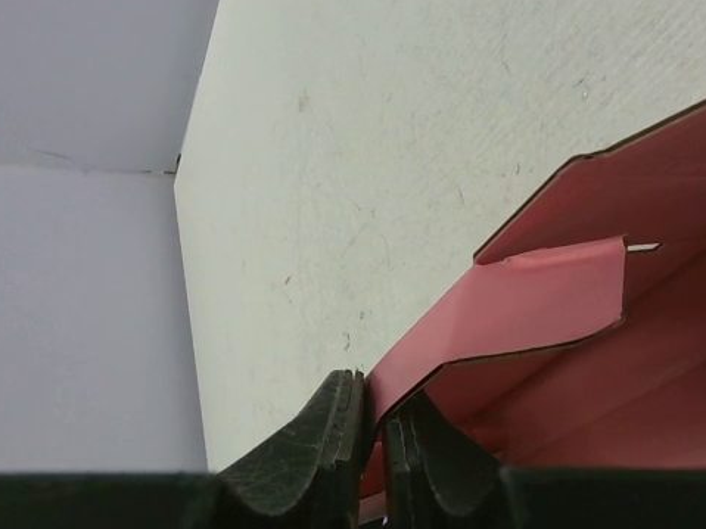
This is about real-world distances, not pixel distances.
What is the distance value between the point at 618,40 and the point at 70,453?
29.87 inches

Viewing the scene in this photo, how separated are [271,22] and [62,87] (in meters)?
0.405

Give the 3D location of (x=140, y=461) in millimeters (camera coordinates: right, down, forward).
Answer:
(-272, 254, 744)

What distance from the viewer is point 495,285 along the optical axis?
10.7 centimetres

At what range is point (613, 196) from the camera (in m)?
0.105

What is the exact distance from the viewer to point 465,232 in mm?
240

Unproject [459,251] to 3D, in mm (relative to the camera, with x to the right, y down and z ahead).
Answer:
(45, -5, 244)

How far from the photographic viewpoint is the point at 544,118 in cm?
19.8

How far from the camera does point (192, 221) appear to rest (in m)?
0.785

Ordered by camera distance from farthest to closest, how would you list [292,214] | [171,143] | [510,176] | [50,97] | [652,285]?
[171,143] → [50,97] → [292,214] → [510,176] → [652,285]

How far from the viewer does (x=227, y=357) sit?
0.624 meters

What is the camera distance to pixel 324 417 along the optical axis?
4.16 inches

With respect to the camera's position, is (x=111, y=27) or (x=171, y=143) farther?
(x=171, y=143)

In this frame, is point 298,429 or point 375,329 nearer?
point 298,429

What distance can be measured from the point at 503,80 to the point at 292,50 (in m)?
0.249

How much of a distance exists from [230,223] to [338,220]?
0.887 feet

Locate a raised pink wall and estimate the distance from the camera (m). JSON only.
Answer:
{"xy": [528, 307], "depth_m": 0.102}

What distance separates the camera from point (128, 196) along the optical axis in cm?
90.2
